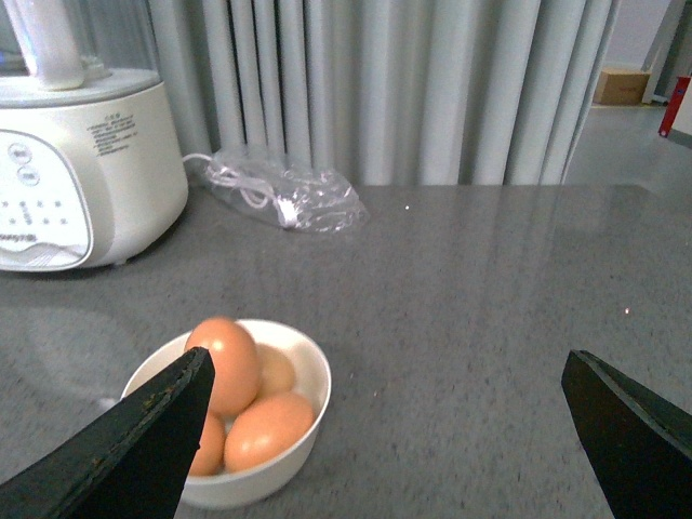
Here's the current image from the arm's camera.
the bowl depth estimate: 28 cm
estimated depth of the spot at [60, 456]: 7 cm
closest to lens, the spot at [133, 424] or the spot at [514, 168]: the spot at [133, 424]
